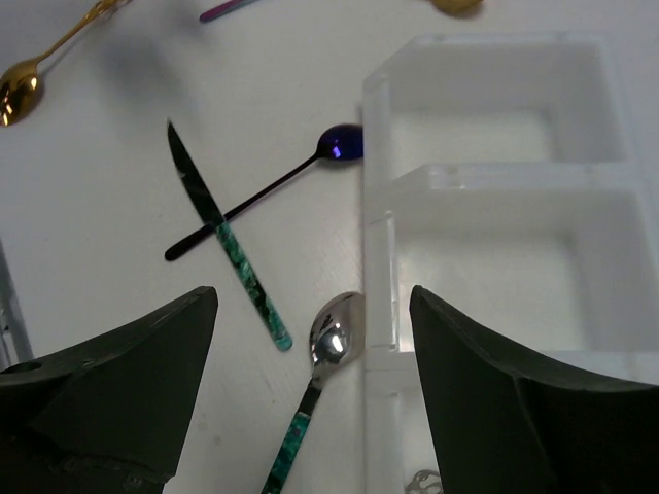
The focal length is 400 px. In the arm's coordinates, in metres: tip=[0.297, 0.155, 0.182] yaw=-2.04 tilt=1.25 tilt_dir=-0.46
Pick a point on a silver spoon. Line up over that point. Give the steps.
Silver spoon: pixel (332, 345)
Where the gripper would land: (328, 351)
Offset right in the image ≈ 0.002 m
Offset up in the image ≈ 0.004 m
Image right, in the arm's axes = (cos(yaw), sin(yaw)) = (cos(-2.04), sin(-2.04)) = (-0.452, -0.892)
Image up, in the arm's axes = (-sin(yaw), cos(yaw)) = (0.892, -0.452)
Move = offset right · image right + offset up · image up = 0.002 · (-0.452, -0.892) + 0.004 · (0.892, -0.452) = (0.003, -0.004) m
New position = tip + move = (0.297, 0.155) + (0.003, -0.004) = (0.300, 0.151) m
Distance to move = √(0.003² + (-0.004)²) = 0.005 m
Lined up to begin with (within 0.02 m)? 0.005 < 0.02, so yes
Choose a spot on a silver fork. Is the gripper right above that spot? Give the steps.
Silver fork: pixel (422, 480)
Where the gripper would land: (328, 351)
Offset right in the image ≈ 0.065 m
Offset up in the image ≈ -0.086 m
Image right, in the arm's axes = (cos(yaw), sin(yaw)) = (cos(-2.04), sin(-2.04)) = (-0.452, -0.892)
Image up, in the arm's axes = (-sin(yaw), cos(yaw)) = (0.892, -0.452)
Move = offset right · image right + offset up · image up = 0.065 · (-0.452, -0.892) + (-0.086) · (0.892, -0.452) = (-0.106, -0.019) m
New position = tip + move = (0.297, 0.155) + (-0.106, -0.019) = (0.191, 0.136) m
Distance to move = √((-0.106)² + (-0.019)²) = 0.108 m
Lined up (within 0.02 m)? 0.108 ≥ 0.02, so no
